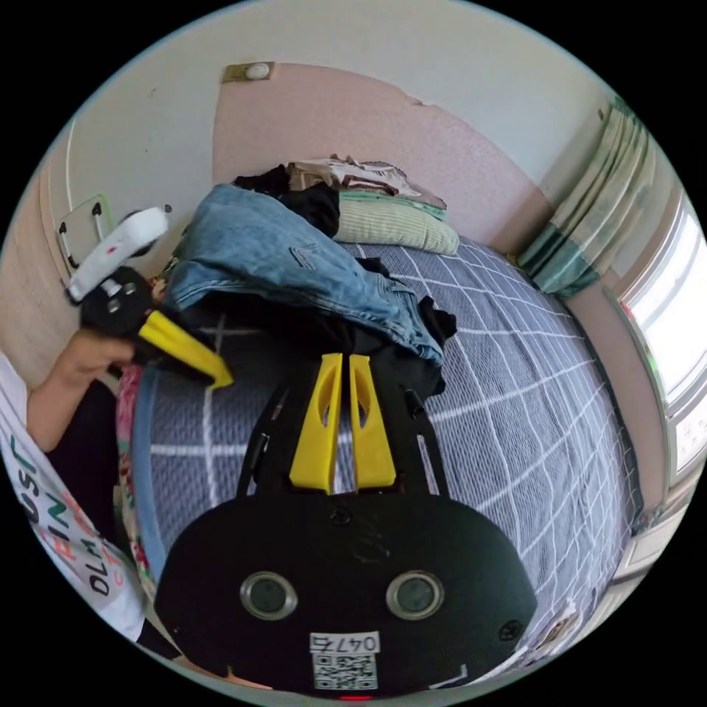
**Question:** how far away is point (517, 496) from the camera in this shot
(in inches)
**Answer:** 11.4 inches.

**Question:** how far away is point (525, 388) from the camera in this shot
(in inches)
**Answer:** 17.8 inches.

**Question:** how far away is point (468, 227) from the camera in this shot
(in inches)
**Answer:** 38.9 inches.

**Question:** how far away is point (359, 193) from the camera in this shot
(in inches)
**Answer:** 19.3 inches.

**Question:** how far away is point (278, 374) from the camera in this shot
(in inches)
**Answer:** 11.4 inches.

**Question:** how far away is point (267, 359) from the camera in this shot
(in inches)
**Answer:** 11.7 inches.

**Question:** How far into the scene is point (195, 501), counting from the camera? (in inches)
**Answer:** 6.7 inches.

**Question:** Calculate the distance from point (525, 388) to point (195, 501). (in inches)
**Answer:** 28.8 inches.

